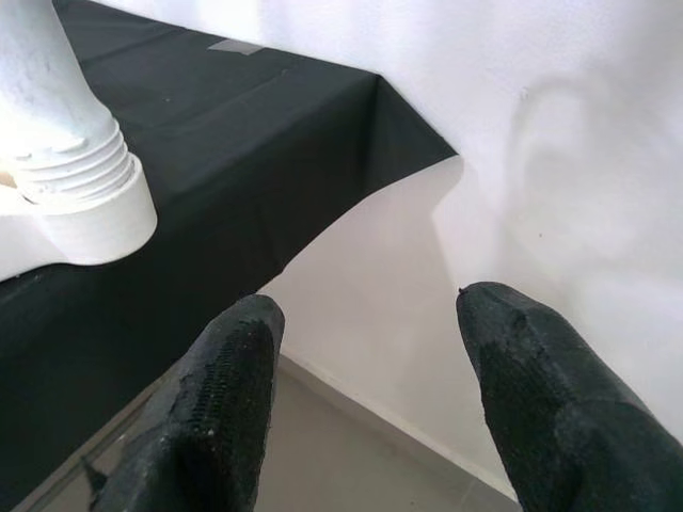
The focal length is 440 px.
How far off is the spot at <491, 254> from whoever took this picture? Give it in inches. 19 in
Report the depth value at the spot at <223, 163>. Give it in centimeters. 33 cm
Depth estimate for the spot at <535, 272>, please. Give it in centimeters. 47 cm
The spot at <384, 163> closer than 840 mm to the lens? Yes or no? yes
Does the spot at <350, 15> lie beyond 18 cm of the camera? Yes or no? yes
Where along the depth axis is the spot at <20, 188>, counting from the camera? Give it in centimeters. 22 cm
